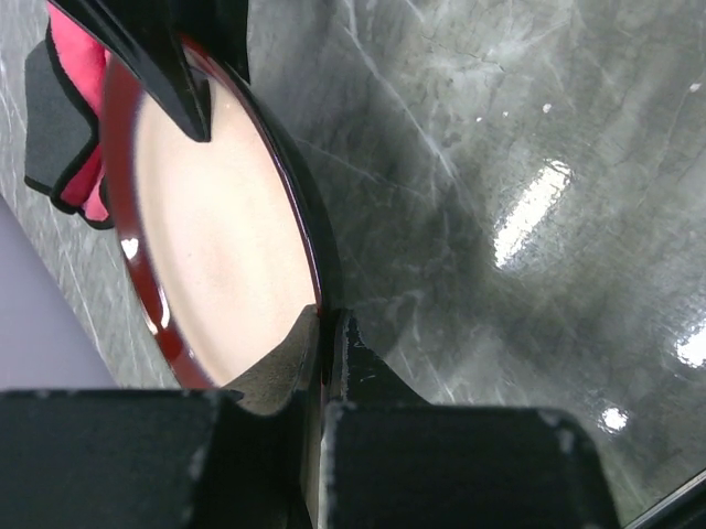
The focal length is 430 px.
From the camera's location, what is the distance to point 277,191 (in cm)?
15.5

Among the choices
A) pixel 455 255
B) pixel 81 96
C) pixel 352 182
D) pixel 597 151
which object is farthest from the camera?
pixel 81 96

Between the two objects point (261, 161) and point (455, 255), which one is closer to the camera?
point (261, 161)

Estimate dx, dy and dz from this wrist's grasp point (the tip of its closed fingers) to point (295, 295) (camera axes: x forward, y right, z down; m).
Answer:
(0.015, -0.016, -0.007)

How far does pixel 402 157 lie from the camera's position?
7.89 inches

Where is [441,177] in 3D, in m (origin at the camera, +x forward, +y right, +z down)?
(0.190, 0.040, -0.039)

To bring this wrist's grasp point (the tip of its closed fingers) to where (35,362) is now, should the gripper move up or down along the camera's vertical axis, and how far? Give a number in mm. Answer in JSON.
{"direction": "down", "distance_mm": 75}

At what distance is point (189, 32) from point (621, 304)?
0.613 ft

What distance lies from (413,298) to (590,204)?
84mm

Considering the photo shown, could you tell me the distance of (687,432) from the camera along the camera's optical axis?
5.79 inches

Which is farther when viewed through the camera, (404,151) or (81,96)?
(81,96)

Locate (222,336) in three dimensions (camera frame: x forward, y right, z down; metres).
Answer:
(0.232, -0.069, 0.037)

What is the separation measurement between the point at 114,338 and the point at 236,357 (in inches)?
8.64

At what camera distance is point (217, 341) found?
0.775ft

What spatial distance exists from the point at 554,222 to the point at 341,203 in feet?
0.336

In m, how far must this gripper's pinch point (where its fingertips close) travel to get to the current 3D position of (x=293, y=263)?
0.027

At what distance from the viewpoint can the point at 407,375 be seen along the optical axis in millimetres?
210

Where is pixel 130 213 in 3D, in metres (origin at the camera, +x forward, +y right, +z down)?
(0.260, -0.134, -0.033)

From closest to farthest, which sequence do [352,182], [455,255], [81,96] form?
[455,255] < [352,182] < [81,96]

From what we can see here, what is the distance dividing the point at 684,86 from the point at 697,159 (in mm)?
24

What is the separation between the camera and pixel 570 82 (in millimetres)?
158

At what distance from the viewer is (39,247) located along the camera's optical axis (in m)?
0.464

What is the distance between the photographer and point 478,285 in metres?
0.185

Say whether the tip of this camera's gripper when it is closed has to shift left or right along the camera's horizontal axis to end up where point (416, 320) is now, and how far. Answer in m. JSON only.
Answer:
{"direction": "right", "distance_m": 0.037}

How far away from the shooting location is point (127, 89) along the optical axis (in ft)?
0.692

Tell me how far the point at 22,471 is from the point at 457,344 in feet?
0.586

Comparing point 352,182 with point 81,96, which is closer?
point 352,182
